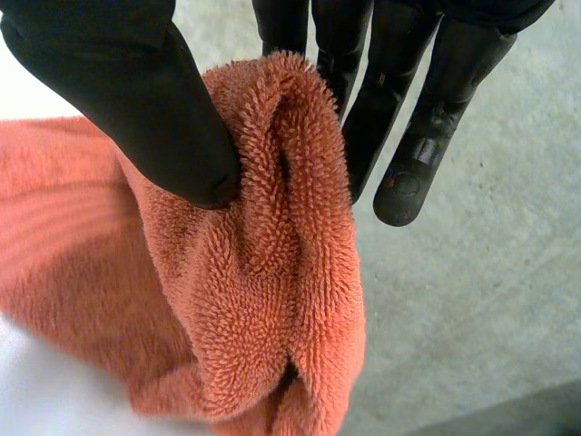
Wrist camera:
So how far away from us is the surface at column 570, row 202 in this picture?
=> About 62.0 cm from the camera.
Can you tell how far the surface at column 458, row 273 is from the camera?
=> That's 71.4 cm.
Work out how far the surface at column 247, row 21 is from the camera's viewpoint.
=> Its depth is about 49.4 cm.
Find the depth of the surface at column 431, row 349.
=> Depth: 83.6 cm.
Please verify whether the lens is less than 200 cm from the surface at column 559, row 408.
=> Yes.
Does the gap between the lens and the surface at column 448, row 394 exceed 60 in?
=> No.
